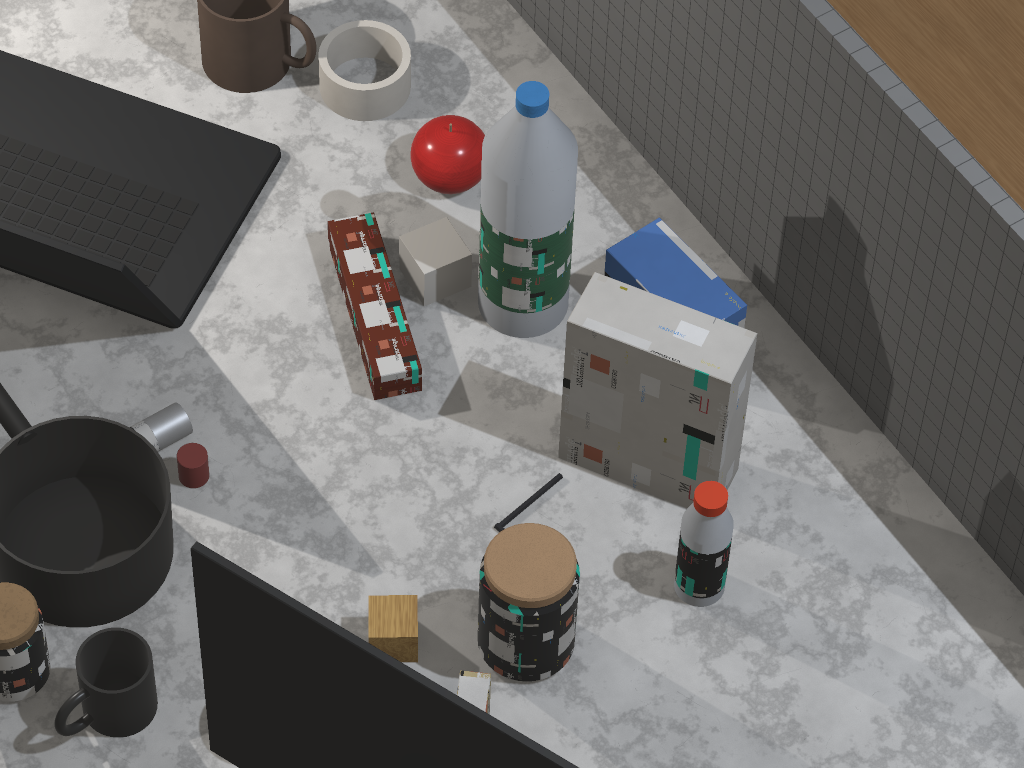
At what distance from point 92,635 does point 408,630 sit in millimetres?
280

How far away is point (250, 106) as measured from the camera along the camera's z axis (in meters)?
3.419

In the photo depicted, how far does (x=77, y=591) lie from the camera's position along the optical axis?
9.867 feet

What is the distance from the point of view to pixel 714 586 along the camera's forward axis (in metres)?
3.066

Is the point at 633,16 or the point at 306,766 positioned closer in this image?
the point at 306,766

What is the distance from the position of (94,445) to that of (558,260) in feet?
1.527

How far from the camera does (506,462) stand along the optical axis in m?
3.176

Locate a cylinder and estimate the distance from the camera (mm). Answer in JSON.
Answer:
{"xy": [193, 465], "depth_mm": 3124}

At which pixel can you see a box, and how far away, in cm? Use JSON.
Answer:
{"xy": [374, 306], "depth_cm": 323.0}

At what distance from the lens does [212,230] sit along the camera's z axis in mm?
3311

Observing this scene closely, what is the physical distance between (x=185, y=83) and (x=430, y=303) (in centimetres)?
37.2

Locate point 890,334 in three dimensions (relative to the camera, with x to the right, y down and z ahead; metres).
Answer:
(0.346, -0.045, 3.098)

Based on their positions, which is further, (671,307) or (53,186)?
(53,186)

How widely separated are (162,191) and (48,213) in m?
0.114

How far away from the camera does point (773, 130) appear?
10.219 feet

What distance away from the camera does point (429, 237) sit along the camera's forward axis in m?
3.262

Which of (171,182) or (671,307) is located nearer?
(671,307)

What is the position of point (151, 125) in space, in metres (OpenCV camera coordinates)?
(-0.360, -0.258, 3.386)

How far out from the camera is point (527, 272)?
3.175 meters
